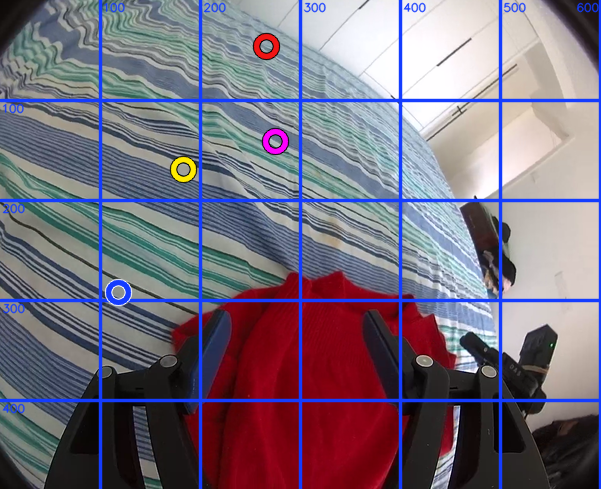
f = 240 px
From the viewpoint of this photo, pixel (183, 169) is 21 cm away.
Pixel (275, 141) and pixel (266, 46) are 58 cm apart.
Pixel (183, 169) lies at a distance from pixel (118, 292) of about 13 cm.
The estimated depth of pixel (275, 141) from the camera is 32 cm.
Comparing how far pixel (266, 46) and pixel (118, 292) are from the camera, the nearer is pixel (118, 292).
